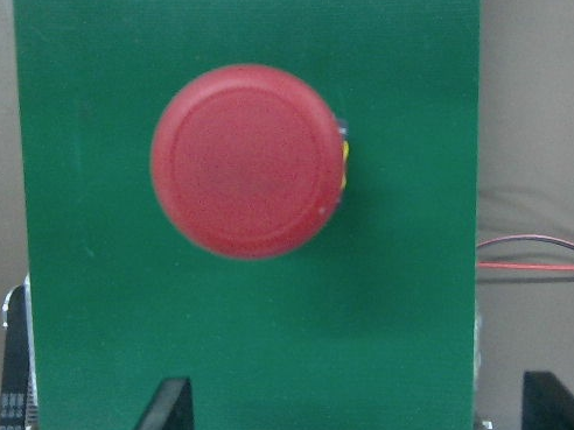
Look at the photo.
Question: Can the hand, opened 0.02 m, get around the red button? Answer yes or no.
Answer: No

Question: The red button is how far from the camera? Tell me briefly.
Answer: Depth: 0.134 m.

